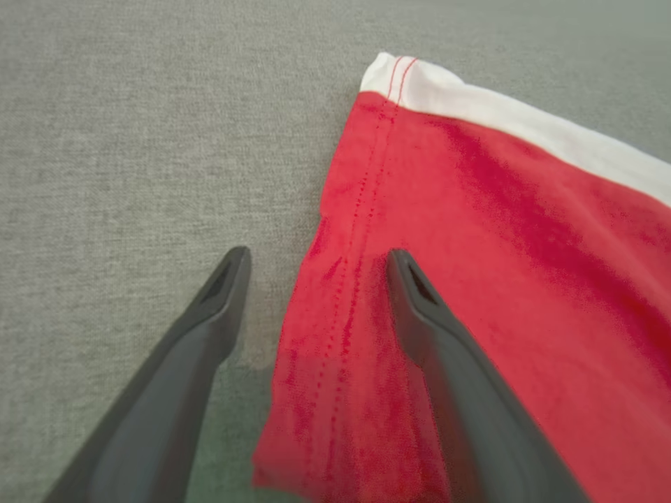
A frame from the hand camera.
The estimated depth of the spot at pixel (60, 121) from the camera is 0.114 m.
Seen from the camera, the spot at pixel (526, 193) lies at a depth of 0.136 m.
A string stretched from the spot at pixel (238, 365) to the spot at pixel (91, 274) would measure 0.052 m.
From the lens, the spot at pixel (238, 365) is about 0.097 m away.
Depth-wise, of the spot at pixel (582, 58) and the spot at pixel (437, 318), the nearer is the spot at pixel (437, 318).
